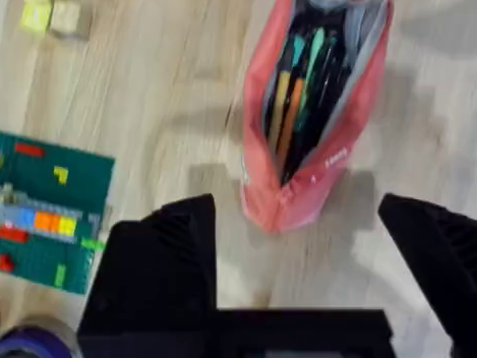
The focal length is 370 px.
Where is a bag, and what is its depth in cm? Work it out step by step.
Position in the image: (283, 206)
Edge pixels: (244, 86), (365, 124)
Span in pixels = √((365 - 244)² + (124 - 86)²) = 127 px
True span ≈ 10.4 cm
Distance = focal length × true span / span in pixels = 370 × 10.4 / 127 = 30.3 cm
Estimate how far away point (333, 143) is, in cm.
29.4
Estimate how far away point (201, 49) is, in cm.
39.6
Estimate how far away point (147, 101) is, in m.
0.406
